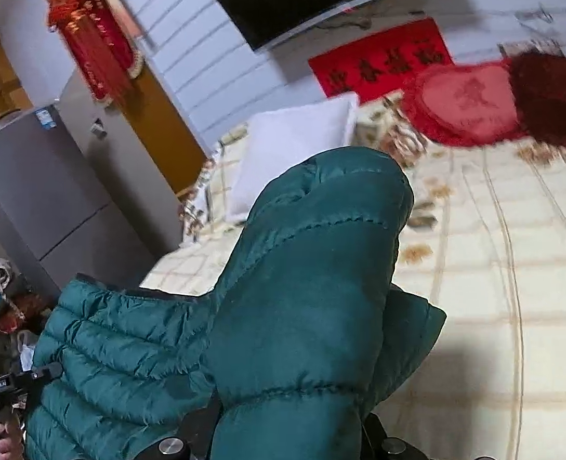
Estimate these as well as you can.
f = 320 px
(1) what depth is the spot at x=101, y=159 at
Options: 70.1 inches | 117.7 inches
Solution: 70.1 inches
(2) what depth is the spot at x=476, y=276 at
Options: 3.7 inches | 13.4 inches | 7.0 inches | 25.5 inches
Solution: 13.4 inches
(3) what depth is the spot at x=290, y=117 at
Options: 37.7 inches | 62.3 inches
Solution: 37.7 inches
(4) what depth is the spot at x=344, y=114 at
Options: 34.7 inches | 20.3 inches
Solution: 34.7 inches
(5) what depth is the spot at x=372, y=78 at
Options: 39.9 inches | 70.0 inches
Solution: 39.9 inches
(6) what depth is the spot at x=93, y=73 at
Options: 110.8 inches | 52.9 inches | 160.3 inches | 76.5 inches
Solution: 52.9 inches
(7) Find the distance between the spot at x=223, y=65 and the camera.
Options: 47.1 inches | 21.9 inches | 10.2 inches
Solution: 47.1 inches
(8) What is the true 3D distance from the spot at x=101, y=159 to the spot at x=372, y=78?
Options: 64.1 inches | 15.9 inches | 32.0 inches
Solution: 64.1 inches
